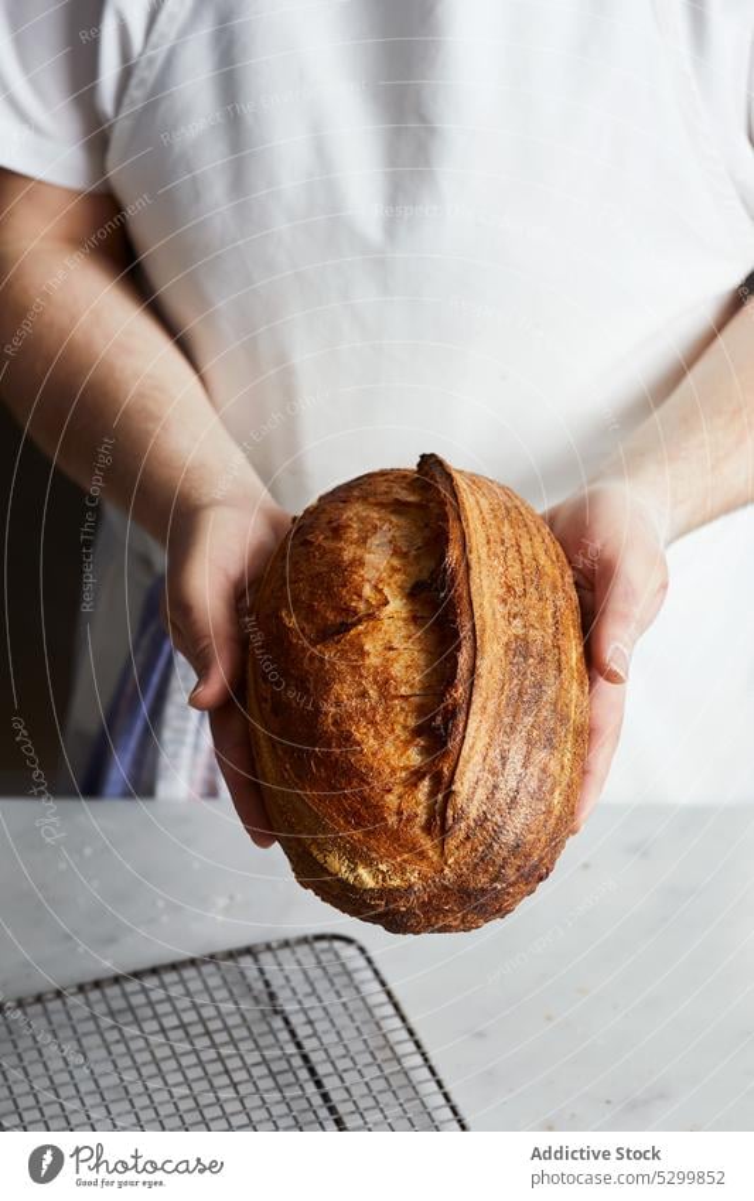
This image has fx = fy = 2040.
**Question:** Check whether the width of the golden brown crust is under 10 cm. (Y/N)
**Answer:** N

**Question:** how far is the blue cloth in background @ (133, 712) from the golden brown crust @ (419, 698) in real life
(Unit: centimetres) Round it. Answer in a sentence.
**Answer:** A string stretched from the golden brown crust @ (419, 698) to the blue cloth in background @ (133, 712) would measure 59 cm.

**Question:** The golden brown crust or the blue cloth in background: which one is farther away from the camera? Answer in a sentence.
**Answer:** Of the golden brown crust and the blue cloth in background, the one farther from the camera is the blue cloth in background.

